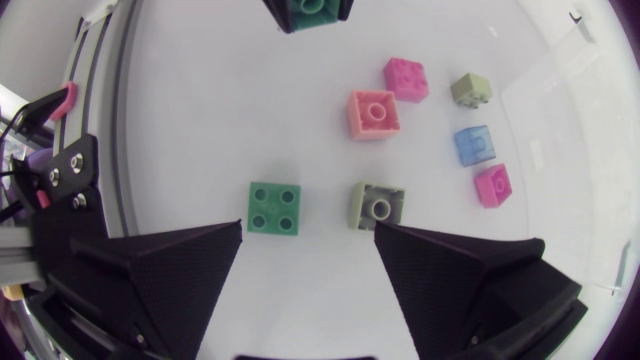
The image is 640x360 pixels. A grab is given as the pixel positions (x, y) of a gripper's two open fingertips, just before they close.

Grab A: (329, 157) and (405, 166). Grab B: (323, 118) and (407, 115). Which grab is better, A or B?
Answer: B

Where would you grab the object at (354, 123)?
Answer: [[334, 119], [401, 120]]

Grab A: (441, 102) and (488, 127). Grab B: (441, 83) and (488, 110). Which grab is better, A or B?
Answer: B

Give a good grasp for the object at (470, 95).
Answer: [[455, 71], [474, 122]]

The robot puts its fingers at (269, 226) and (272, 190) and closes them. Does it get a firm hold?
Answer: No

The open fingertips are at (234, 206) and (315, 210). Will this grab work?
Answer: Yes

